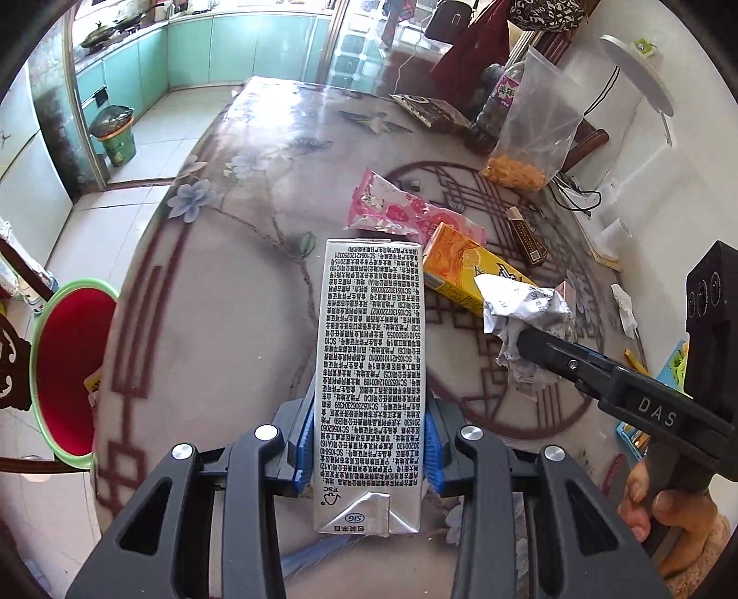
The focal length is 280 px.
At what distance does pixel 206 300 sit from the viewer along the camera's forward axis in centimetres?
21.8

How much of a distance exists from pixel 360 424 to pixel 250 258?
0.692 ft

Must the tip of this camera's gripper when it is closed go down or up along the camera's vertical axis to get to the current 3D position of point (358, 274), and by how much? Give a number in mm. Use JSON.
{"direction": "up", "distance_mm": 48}

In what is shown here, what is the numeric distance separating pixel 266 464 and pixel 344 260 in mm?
74

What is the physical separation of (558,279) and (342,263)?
1.363 ft

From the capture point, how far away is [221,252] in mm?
240

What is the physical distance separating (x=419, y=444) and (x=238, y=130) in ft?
1.439

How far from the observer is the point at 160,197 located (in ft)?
3.456

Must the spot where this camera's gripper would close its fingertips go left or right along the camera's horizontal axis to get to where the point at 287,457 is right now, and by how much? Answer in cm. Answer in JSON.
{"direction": "left", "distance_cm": 2.3}

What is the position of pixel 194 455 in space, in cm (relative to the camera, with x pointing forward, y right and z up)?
(6.2, -5.0, -4.1)

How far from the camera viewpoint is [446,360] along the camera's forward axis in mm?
260

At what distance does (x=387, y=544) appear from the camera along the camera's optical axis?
173 millimetres

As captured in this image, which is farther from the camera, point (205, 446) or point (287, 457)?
point (205, 446)

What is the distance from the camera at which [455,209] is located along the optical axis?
362mm

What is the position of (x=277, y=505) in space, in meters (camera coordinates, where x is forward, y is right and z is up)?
(0.168, -0.069, -0.146)

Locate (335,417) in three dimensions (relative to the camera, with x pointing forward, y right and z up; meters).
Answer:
(0.087, -0.011, -0.035)

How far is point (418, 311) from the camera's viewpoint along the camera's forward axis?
98 millimetres

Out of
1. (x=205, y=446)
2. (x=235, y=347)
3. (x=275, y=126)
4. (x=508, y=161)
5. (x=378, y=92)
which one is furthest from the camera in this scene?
(x=378, y=92)

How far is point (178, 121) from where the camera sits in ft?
4.313

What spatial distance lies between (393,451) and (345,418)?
2.0cm

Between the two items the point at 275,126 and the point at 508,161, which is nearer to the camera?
the point at 275,126

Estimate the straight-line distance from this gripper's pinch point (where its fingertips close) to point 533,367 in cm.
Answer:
10.0

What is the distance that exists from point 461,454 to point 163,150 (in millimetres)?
1987

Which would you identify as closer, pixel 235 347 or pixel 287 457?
pixel 287 457

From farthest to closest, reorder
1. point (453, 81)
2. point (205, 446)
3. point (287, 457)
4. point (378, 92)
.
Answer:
point (378, 92), point (453, 81), point (205, 446), point (287, 457)

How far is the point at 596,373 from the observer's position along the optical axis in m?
0.100

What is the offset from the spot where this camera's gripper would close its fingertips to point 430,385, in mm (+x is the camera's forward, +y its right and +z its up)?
(114, 55, -33)
